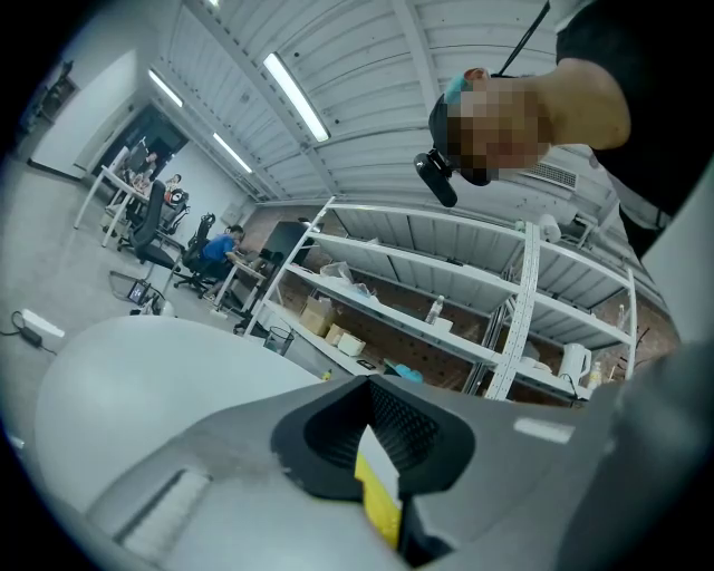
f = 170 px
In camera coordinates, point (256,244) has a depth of 342cm.
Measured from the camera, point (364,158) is 204cm away.
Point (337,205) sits 169cm from the camera.
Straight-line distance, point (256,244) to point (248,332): 277cm.
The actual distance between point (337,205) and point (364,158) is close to 106cm.
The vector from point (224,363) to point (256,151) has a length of 427cm.
